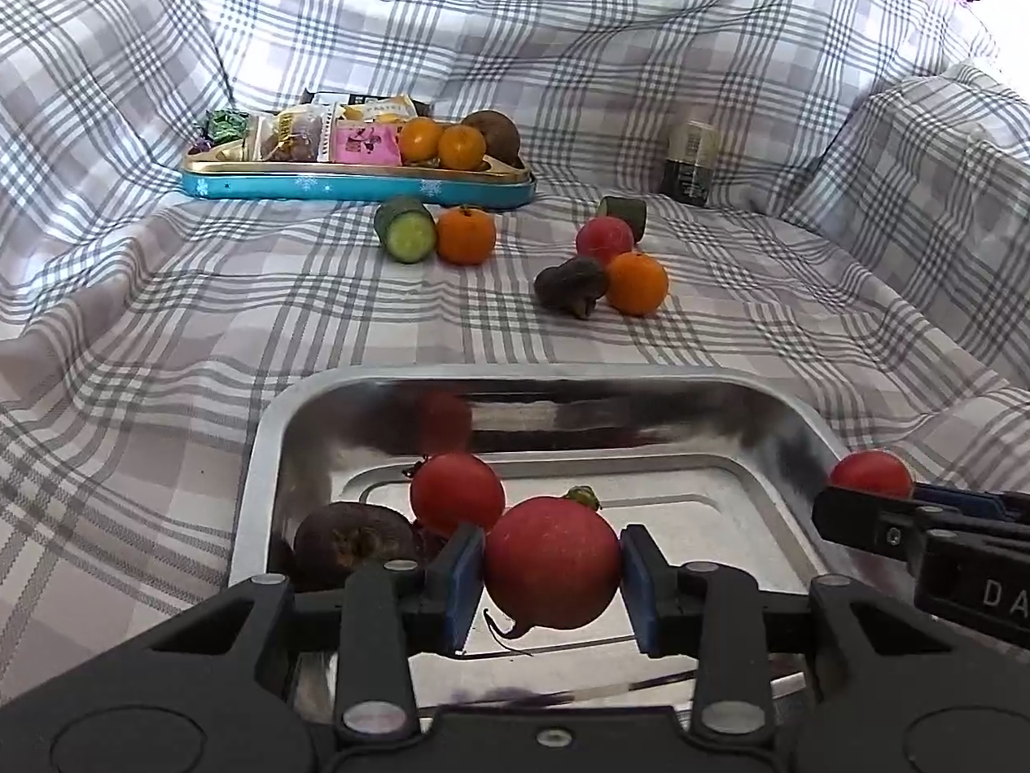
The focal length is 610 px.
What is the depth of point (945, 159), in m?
0.452
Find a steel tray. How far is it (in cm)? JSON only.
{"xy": [720, 463], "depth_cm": 29.8}
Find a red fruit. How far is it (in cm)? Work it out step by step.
Location: (453, 489)
Edges: (411, 502), (502, 484)
Span in the image = sqrt((502 - 411)^2 + (502 - 484)^2) = 93 px
Actual span: about 3.5 cm
Distance = focal length * actual span / span in the image = 610 * 3.5 / 93 = 23.0 cm
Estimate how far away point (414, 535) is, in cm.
20.8
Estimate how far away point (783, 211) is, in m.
0.667
